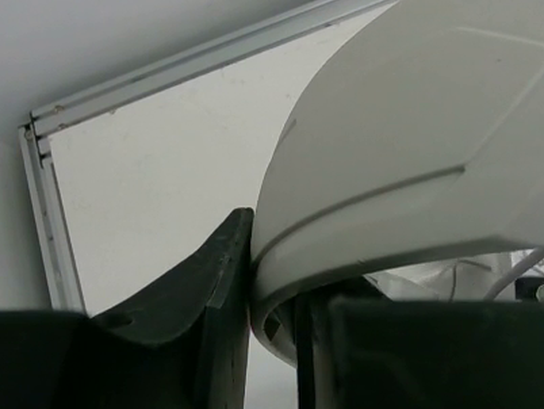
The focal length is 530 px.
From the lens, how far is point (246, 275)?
0.398 feet

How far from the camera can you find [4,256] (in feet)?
2.278

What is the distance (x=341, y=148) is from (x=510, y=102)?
3.0 centimetres

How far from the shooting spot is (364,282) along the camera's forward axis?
93 mm

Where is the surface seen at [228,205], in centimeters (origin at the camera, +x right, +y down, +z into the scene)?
(-5.2, 0.0, 63.9)

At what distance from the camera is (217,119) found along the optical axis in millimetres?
672

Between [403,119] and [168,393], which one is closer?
[168,393]

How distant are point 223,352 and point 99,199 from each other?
614 millimetres

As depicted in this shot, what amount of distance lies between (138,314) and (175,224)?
1.876 feet

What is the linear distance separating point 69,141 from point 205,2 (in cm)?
25.3

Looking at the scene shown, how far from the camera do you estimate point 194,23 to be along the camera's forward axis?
2.296ft

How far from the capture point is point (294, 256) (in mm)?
96

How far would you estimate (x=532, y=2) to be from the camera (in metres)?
0.076

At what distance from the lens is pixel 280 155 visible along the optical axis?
0.364ft

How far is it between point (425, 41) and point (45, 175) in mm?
693

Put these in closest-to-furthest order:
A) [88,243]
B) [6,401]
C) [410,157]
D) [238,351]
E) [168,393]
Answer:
1. [6,401]
2. [168,393]
3. [410,157]
4. [238,351]
5. [88,243]

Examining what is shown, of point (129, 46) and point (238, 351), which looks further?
point (129, 46)

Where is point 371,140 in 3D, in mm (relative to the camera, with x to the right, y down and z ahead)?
(17, -11, 89)

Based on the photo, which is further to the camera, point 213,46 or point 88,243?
point 213,46

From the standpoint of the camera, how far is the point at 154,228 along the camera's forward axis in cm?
64.5

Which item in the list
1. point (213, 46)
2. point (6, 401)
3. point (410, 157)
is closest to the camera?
point (6, 401)

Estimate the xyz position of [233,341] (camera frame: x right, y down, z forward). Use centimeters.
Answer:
(-0.7, 2.6, 10.2)
